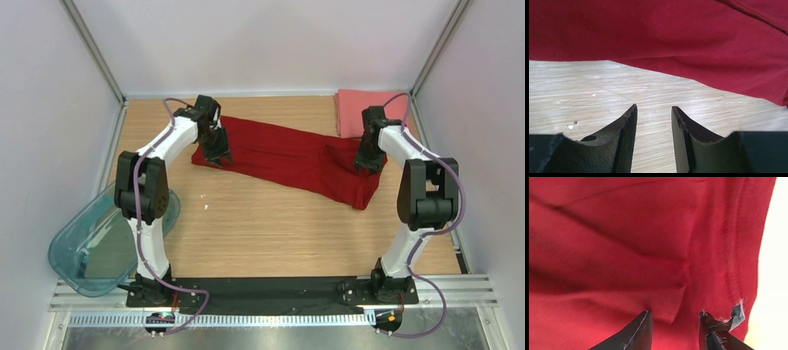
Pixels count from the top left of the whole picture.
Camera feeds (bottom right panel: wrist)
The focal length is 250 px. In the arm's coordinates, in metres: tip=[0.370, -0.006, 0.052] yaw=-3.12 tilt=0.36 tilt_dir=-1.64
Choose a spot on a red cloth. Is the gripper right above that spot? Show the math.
Red cloth: pixel (602, 230)
Going straight down, the gripper lands at: (673, 296)
Error right in the image ≈ -0.044 m
Error up in the image ≈ 0.044 m
Image right, in the arm's axes = (cos(yaw), sin(yaw)) = (cos(-3.12), sin(-3.12)) = (-1.000, -0.022)
Image up, in the arm's axes = (-sin(yaw), cos(yaw)) = (0.022, -1.000)
Move = error right * image right + error up * image up = -0.044 * (-1.000, -0.022) + 0.044 * (0.022, -1.000) = (0.045, -0.043) m
Target = tip + move = (0.370, -0.006) + (0.045, -0.043) = (0.415, -0.049) m
Distance to move = sqrt(0.045^2 + (-0.043)^2) = 0.062 m
Lined up (within 0.02 m)? 0.062 >= 0.02, so no
